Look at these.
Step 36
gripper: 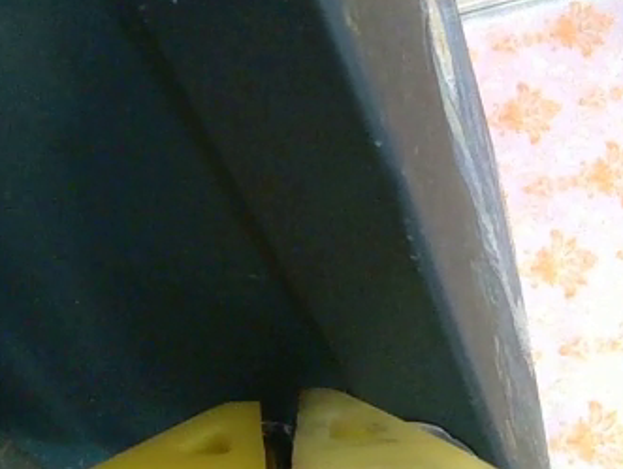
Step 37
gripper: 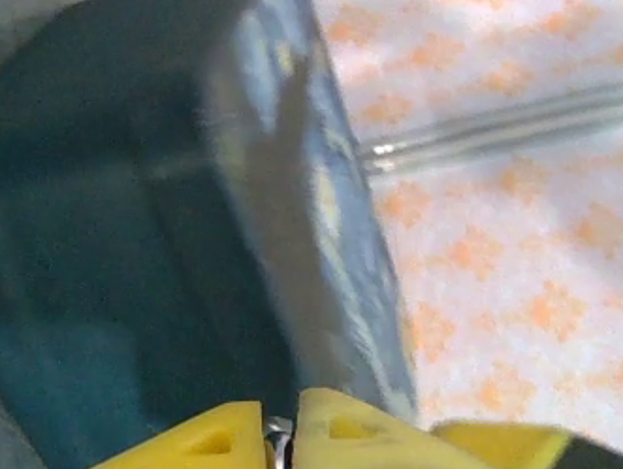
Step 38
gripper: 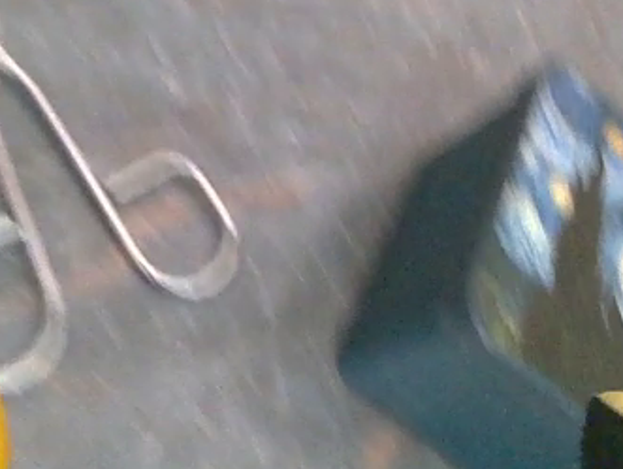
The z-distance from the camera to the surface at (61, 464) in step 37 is 183 mm.
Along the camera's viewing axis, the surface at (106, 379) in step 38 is 224 mm out.
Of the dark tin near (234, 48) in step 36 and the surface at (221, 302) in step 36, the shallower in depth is the dark tin near (234, 48) in step 36.
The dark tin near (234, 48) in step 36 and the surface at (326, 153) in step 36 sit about 13 mm from each other.
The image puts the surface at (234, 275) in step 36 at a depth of 79 mm.
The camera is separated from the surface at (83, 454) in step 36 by 113 mm.
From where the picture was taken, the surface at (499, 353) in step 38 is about 210 mm away.
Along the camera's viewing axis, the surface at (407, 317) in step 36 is 79 mm out.
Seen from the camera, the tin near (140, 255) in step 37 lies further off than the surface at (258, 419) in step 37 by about 55 mm.
